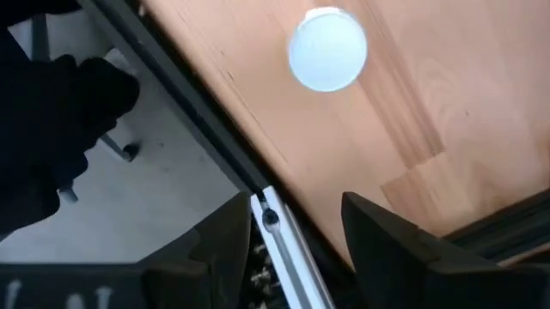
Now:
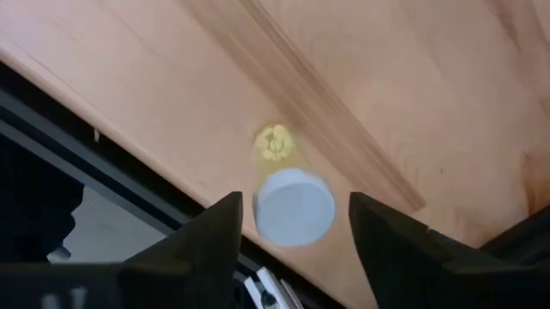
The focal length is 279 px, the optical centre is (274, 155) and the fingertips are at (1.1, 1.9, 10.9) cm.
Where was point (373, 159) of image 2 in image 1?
[399, 84]
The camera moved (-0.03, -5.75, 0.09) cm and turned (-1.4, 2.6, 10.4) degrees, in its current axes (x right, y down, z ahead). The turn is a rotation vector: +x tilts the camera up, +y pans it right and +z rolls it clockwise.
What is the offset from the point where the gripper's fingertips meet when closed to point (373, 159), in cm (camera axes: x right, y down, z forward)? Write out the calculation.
Match in image 1: (399, 84)
Lens distortion: small
Corrected for the turn = (399, 84) rotated by (1.4, -2.6, -10.4) degrees = (370, 58)
Parallax in y = 58 - 159 = -101 px
Pixels from centre = 58 - 155 = -97 px
Depth = (focal length * move down - pixels from centre * move ahead) / parallax = (279 * (-5.75) - (-97) * 0.09) / (-101) = (-1604.25 - (-8.73)) / (-101) = -1595.52 / (-101) = 15.8 cm
Right of the camera = (x - centre x) * depth / focal length = (373 - 274) * 15.8 / 279 = 5.6 cm
Down from the camera = (y - centre y) * depth / focal length = (159 - 155) * 15.8 / 279 = 0.2 cm
Offset = (right, down, depth) - fingertips = (5.6, 0.2, 15.8) - (1.1, 1.9, 10.9) = (4.5, -1.7, 4.9) cm
Would the fingertips close on that exact spot? no
